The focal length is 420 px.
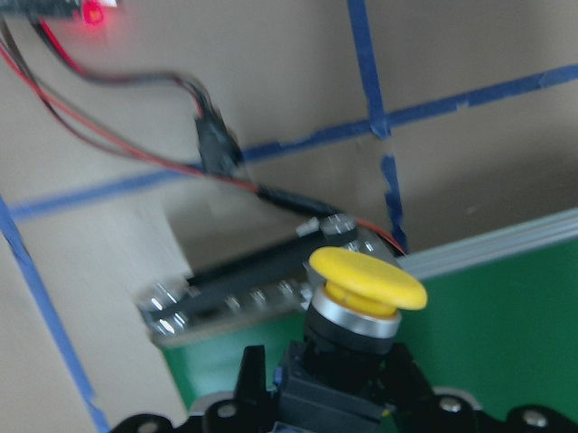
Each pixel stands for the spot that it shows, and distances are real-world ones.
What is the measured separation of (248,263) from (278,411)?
4.69 inches

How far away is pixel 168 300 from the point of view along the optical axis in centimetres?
21.2

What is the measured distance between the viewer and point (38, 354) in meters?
0.291

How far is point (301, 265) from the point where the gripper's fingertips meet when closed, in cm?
7.6

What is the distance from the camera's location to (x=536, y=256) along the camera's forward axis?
0.707 feet

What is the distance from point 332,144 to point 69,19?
0.531 ft

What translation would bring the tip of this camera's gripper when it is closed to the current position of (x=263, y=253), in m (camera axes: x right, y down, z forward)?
(-0.028, -0.037, 0.075)

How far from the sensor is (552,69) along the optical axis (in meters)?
0.258

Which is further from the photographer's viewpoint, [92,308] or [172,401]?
[172,401]

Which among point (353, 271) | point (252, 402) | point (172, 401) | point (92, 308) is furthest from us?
point (172, 401)

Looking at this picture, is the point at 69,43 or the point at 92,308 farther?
the point at 92,308

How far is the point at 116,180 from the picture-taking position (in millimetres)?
257

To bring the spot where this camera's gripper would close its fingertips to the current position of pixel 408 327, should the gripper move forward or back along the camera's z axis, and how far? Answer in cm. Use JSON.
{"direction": "forward", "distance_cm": 6.2}

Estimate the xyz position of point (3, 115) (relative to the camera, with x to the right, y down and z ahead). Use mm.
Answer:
(-166, -59, 240)

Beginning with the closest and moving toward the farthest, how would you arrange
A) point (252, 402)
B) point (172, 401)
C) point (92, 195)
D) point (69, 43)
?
point (252, 402), point (69, 43), point (92, 195), point (172, 401)

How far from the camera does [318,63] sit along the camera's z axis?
0.246m

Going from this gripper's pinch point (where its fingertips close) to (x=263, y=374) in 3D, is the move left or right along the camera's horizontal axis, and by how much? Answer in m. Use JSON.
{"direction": "left", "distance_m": 0.021}

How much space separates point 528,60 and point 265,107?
164mm

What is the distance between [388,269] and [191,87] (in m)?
0.165

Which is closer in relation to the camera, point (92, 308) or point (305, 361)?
point (305, 361)

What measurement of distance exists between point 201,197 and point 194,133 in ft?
0.131

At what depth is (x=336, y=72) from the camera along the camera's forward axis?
0.248 m

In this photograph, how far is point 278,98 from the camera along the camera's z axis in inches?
9.84

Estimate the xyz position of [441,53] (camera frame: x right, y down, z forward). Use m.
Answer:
(0.089, -0.098, 0.250)

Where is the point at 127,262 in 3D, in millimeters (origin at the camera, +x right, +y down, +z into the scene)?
(-107, 29, 274)

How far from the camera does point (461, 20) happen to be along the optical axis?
24.5 centimetres

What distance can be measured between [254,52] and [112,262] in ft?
0.525
